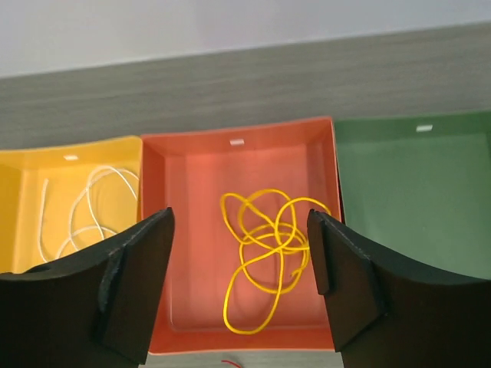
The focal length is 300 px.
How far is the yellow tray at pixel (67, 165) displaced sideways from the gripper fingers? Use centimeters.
21.1 cm to the left
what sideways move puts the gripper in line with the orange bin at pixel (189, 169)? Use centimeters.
6.3 cm to the left
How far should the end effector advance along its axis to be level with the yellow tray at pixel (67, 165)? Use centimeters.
roughly 16.1 cm
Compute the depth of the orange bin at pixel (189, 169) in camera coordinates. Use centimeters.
roughly 34.4 cm
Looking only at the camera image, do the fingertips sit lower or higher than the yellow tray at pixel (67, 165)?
lower
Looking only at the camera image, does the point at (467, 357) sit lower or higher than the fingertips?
lower
